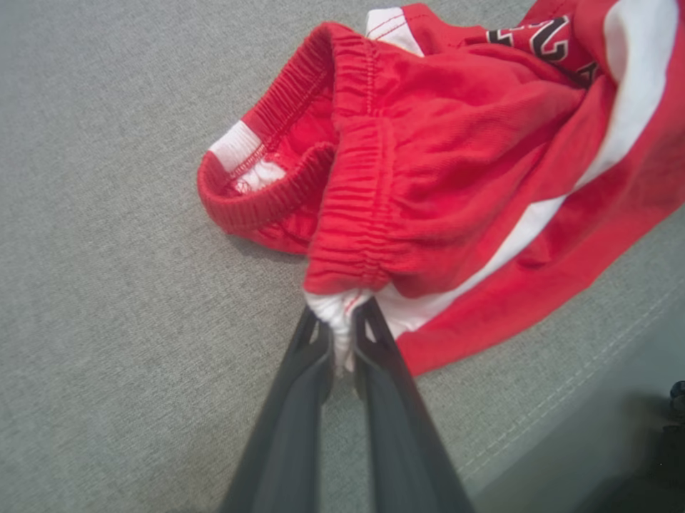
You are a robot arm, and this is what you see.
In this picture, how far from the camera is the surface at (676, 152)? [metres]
0.144 m or so.

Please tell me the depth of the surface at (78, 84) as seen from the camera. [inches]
Depth: 8.0 in.

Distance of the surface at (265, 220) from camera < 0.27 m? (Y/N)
Y

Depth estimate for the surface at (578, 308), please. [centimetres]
Approximately 17.1 cm.

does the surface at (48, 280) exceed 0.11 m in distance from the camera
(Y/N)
Y

